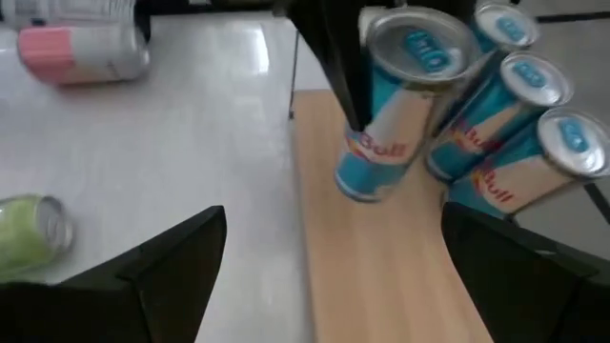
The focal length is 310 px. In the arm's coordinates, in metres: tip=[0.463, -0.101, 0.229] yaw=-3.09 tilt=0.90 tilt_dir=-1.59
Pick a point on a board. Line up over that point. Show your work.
Board: pixel (381, 276)
Spot straight below the gripper: (295, 309)
Gap right in the picture ≈ 0.076 m
Gap up in the picture ≈ 0.022 m
Picture right, in the arm's axes = (cos(yaw), sin(yaw)) = (cos(-3.09), sin(-3.09)) = (-0.999, -0.052)
Picture up, in the arm's axes = (-sin(yaw), cos(yaw)) = (0.052, -0.999)
Move = gap right × picture right + gap up × picture up = 0.076 × (-0.999, -0.052) + 0.022 × (0.052, -0.999) = (-0.075, -0.026) m
New position = tip + move = (0.463, -0.101) + (-0.075, -0.026) = (0.388, -0.127) m
Length of the move = √((-0.075)² + (-0.026)²) = 0.079 m
Lined up to begin with (within 0.02 m)? 0.079 ≥ 0.02, so no
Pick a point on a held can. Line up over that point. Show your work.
Held can: pixel (385, 113)
Spot straight below the gripper: (295, 309)
Gap right in the picture ≈ 0.035 m
Gap up in the picture ≈ 0.069 m
Picture right, in the arm's axes = (cos(yaw), sin(yaw)) = (cos(-3.09), sin(-3.09)) = (-0.999, -0.052)
Picture up, in the arm's axes = (-sin(yaw), cos(yaw)) = (0.052, -0.999)
Move = gap right × picture right + gap up × picture up = 0.035 × (-0.999, -0.052) + 0.069 × (0.052, -0.999) = (-0.031, -0.071) m
New position = tip + move = (0.463, -0.101) + (-0.031, -0.071) = (0.432, -0.172) m
Length of the move = √((-0.031)² + (-0.071)²) = 0.077 m
Lined up to begin with (within 0.02 m)? 0.077 ≥ 0.02, so no
